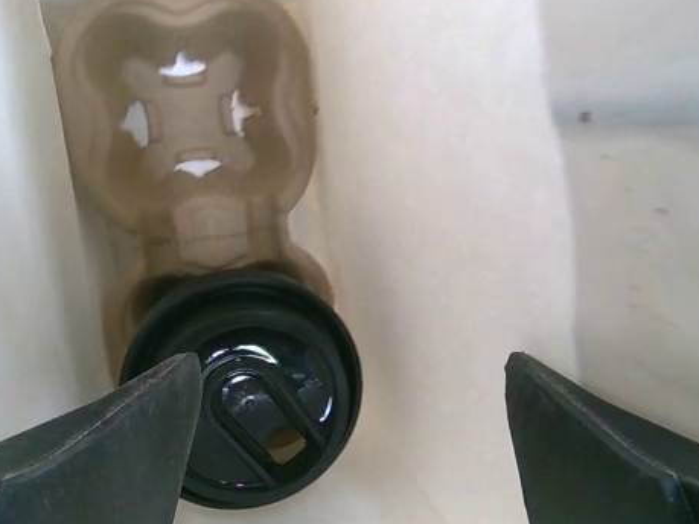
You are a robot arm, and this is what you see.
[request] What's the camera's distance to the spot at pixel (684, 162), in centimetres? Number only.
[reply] 9.4
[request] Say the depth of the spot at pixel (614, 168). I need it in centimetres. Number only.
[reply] 10.9
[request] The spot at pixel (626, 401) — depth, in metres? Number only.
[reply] 0.113
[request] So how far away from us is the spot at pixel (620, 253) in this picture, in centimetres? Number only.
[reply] 11.0
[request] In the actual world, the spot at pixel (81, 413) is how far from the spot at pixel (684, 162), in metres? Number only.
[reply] 0.107
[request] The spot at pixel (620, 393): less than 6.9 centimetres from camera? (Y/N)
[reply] N.
